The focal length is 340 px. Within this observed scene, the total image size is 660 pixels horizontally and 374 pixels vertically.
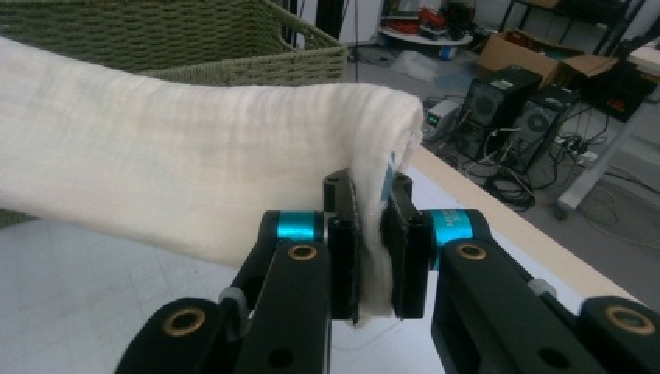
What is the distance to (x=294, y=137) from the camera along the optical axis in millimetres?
136

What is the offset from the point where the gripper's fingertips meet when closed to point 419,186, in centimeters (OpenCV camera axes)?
(10.1, -1.0, 29.8)

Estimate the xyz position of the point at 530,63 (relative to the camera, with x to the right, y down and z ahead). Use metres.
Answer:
(1.258, -0.778, 2.096)

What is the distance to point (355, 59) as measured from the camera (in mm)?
2390

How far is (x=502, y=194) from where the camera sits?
1.459 m

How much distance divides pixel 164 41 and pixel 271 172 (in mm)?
481

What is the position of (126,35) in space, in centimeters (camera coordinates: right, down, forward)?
(-28.8, -21.7, 47.7)

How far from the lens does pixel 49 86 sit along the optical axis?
15.7 centimetres

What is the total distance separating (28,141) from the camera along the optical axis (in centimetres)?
15.3

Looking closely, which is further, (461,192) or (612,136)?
(612,136)

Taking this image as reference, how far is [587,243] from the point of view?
1.290 m

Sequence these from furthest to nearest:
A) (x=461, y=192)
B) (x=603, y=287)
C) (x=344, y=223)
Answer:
(x=461, y=192)
(x=603, y=287)
(x=344, y=223)

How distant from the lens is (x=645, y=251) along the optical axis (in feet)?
4.237

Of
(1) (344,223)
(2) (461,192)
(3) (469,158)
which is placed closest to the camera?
(1) (344,223)

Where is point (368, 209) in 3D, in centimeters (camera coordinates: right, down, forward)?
(1.1, 0.6, 9.3)

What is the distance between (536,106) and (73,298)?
5.328ft

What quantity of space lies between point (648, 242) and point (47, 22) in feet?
6.254

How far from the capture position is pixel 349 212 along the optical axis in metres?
0.085

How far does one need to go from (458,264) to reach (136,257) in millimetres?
301

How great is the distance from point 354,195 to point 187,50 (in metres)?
0.546

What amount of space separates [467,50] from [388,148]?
125.60 inches

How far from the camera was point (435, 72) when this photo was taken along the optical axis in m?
2.421

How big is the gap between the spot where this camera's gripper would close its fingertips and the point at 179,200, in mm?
86

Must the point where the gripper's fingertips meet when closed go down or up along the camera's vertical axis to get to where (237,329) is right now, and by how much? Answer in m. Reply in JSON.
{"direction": "down", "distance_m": 0.017}

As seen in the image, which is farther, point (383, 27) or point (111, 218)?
point (383, 27)

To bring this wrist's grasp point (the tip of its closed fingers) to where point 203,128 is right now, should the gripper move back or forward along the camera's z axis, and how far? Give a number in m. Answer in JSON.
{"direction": "forward", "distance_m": 0.039}

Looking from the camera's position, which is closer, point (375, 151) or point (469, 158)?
point (375, 151)
